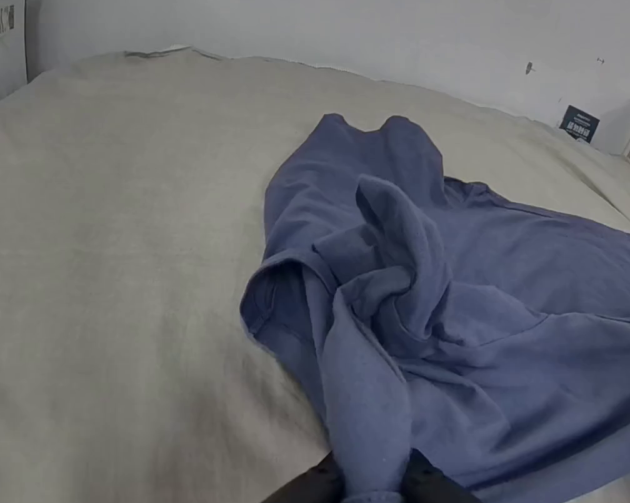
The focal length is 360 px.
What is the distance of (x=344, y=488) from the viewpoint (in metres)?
0.081

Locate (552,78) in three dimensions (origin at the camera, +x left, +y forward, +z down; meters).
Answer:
(-0.770, 0.945, -0.637)

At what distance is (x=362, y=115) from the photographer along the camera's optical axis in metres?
0.552

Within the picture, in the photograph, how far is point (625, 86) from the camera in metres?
0.903

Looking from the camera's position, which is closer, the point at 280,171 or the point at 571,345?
the point at 571,345

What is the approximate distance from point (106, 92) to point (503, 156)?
0.699m

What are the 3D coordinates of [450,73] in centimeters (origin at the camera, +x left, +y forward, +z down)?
(-39.5, 97.6, -57.3)

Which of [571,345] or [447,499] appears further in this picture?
[571,345]

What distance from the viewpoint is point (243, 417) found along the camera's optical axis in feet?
0.551

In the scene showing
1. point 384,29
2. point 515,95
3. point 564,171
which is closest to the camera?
point 564,171

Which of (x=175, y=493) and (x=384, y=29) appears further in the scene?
(x=384, y=29)

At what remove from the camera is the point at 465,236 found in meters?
0.298

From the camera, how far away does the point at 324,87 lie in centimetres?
67.5

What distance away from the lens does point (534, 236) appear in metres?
0.323

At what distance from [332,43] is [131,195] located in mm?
864

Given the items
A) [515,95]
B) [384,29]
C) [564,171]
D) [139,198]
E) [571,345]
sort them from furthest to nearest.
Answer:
1. [515,95]
2. [384,29]
3. [564,171]
4. [139,198]
5. [571,345]

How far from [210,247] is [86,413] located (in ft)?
0.473

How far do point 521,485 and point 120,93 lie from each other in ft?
2.347

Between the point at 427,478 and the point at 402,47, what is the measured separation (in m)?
1.113

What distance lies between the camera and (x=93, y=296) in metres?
0.213

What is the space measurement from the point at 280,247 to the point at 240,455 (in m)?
0.135

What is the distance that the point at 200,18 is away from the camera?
34.42 inches

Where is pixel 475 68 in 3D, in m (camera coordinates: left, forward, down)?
(-0.472, 0.958, -0.599)
